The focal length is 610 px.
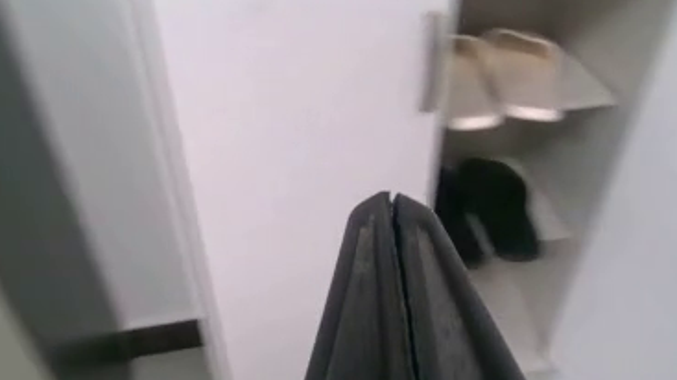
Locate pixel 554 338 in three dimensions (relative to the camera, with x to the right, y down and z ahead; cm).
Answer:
(30.2, 21.0, 84.1)

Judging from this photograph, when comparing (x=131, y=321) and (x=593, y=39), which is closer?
(x=593, y=39)

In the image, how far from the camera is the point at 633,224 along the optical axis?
2.210 feet

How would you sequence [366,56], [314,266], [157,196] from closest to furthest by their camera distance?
[366,56] → [314,266] → [157,196]

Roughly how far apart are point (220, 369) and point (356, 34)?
416 millimetres

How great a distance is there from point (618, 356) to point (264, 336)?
0.447 meters

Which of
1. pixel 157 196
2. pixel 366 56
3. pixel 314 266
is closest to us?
pixel 366 56

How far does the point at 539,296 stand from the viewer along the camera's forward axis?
2.926ft

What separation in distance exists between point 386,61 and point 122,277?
0.617 metres

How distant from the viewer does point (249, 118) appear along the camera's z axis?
51.7cm

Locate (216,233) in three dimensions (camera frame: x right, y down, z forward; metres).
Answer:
(-0.118, 0.042, 0.582)

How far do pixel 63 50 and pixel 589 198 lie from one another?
652 millimetres

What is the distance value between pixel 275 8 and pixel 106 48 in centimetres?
35.3

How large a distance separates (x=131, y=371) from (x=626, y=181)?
81.0 cm

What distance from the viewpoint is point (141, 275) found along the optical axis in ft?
3.100

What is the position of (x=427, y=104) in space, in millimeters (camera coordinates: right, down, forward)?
(77, -74, 544)

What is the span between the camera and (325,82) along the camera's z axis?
20.16 inches

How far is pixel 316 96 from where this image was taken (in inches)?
20.42

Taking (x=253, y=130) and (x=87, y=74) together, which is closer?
(x=253, y=130)

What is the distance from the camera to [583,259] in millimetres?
749

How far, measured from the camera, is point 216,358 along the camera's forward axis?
680 mm

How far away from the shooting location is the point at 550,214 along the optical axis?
0.823 metres

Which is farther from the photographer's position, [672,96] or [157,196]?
[157,196]
